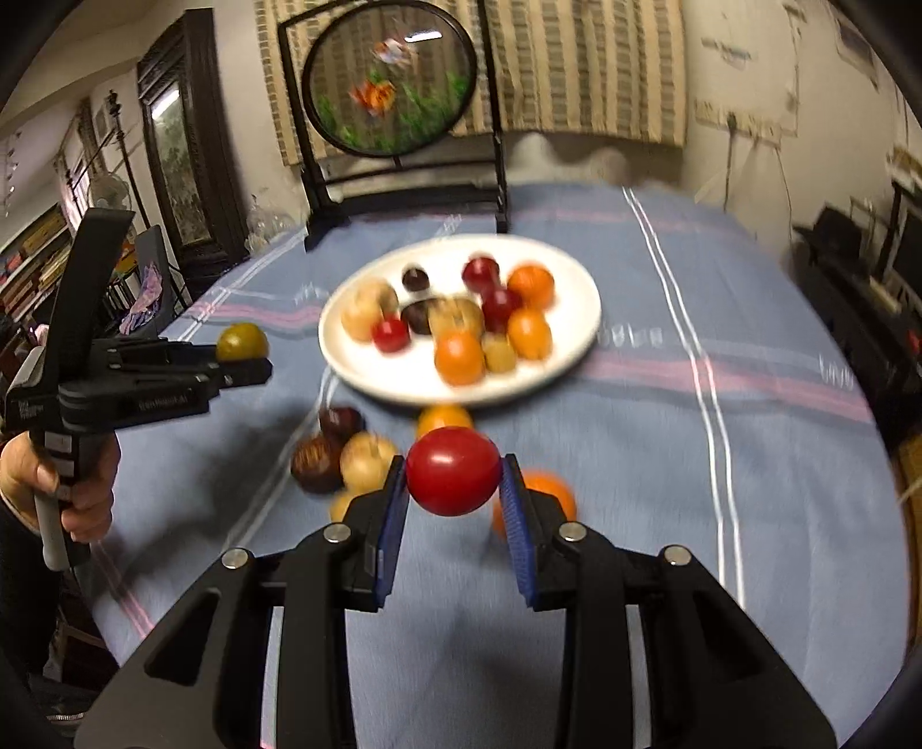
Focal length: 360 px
Input: I'd like to know the width of the red tomato at column 453, row 470. Use millimetres.
Output: 31 mm
